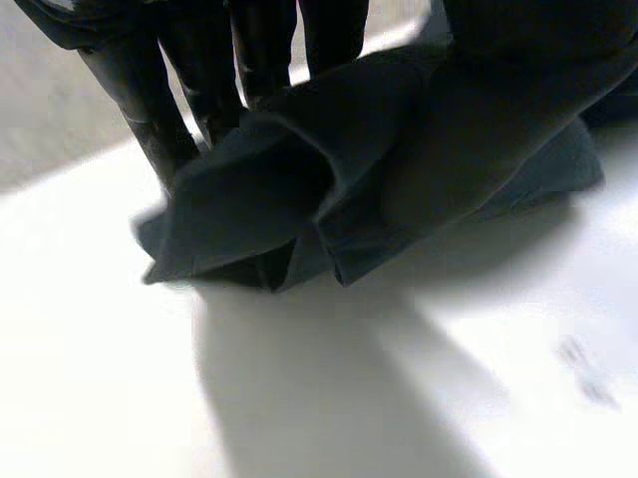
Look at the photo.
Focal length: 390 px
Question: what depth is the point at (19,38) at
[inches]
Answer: 21.0

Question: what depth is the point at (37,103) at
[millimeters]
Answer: 571

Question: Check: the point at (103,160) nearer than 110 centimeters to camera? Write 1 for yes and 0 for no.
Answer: 1

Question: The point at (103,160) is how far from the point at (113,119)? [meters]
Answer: 0.093

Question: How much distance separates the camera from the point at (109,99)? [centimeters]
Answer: 61.0

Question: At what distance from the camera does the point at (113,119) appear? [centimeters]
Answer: 62.2

